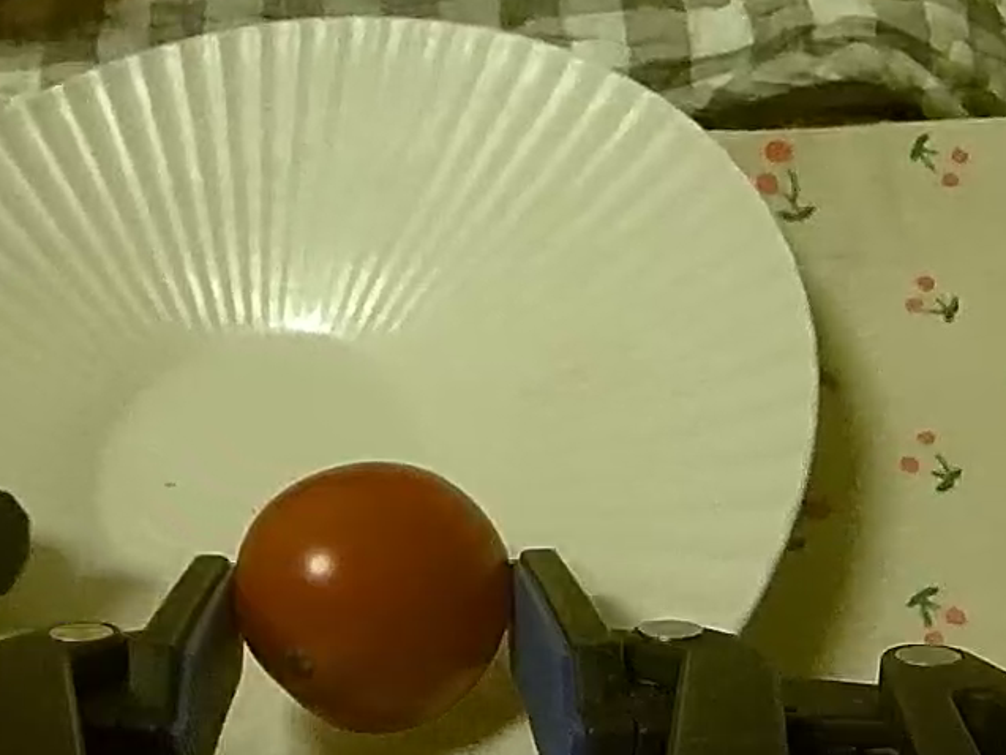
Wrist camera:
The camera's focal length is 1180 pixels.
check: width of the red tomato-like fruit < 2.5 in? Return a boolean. true
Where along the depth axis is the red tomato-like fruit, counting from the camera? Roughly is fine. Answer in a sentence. The red tomato-like fruit sits 5 in from the camera.
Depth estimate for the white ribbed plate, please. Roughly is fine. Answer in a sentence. The camera sees the white ribbed plate at a depth of 11 in.
